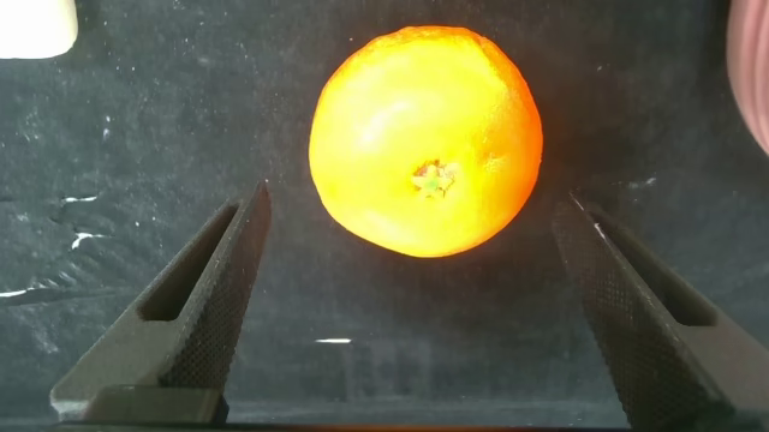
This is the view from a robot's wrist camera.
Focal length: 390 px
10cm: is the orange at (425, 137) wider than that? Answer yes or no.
No.

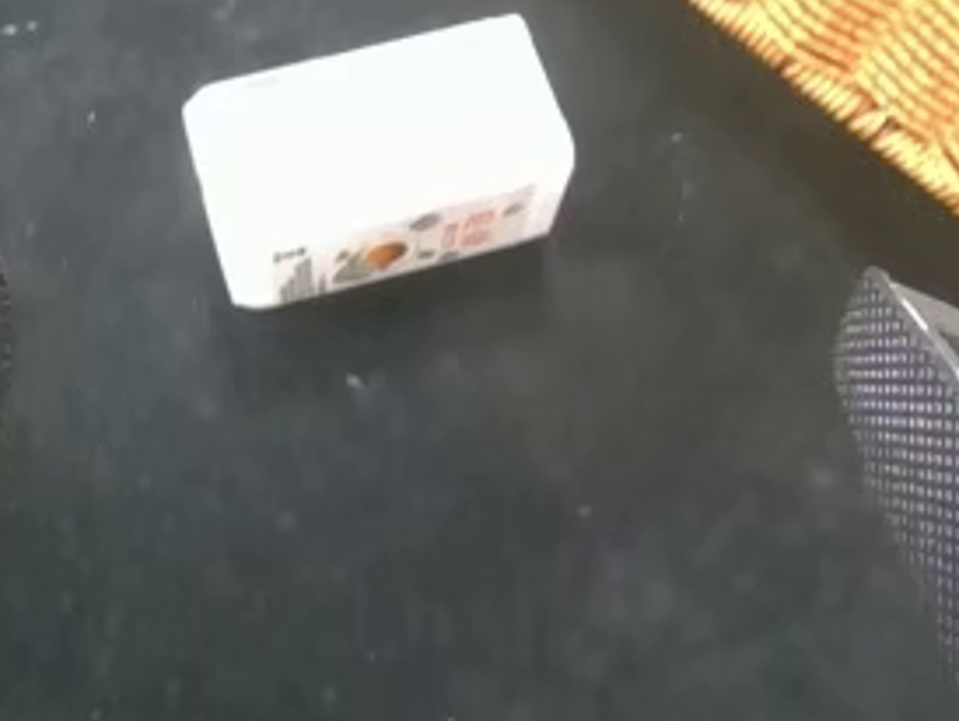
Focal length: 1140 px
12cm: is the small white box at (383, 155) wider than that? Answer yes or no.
No.

